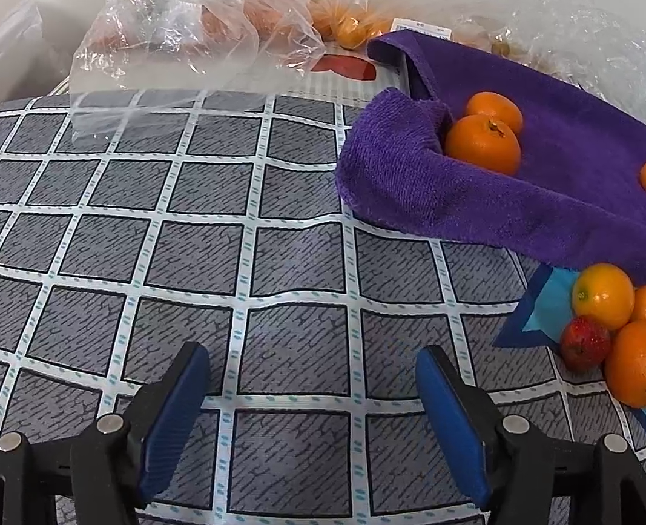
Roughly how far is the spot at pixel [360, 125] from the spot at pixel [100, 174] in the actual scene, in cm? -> Close to 13.3 cm.
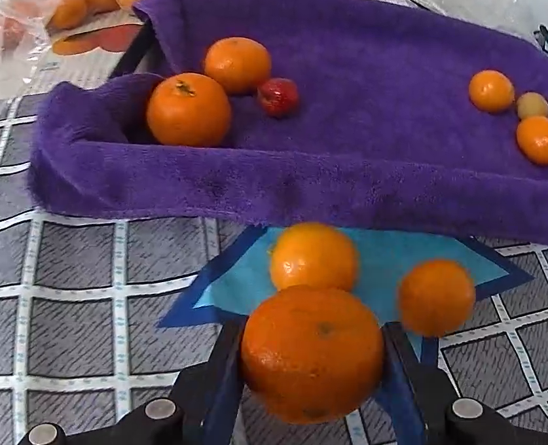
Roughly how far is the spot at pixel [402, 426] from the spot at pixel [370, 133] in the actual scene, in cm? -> Close to 17.8 cm.
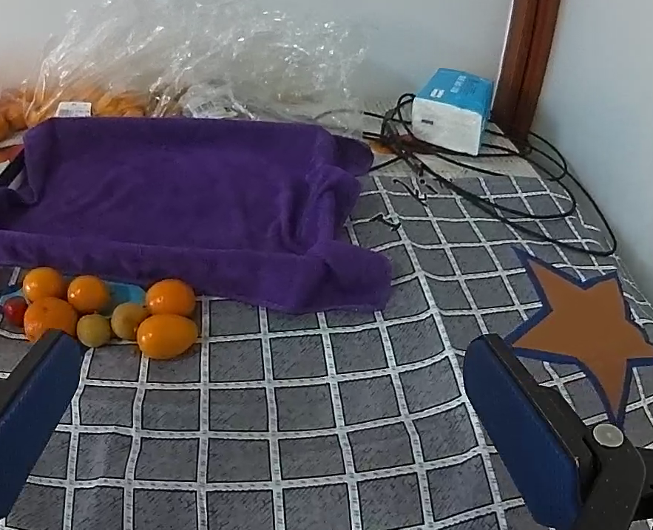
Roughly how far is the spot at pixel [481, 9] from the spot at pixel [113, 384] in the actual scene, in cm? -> Close to 66.5 cm.
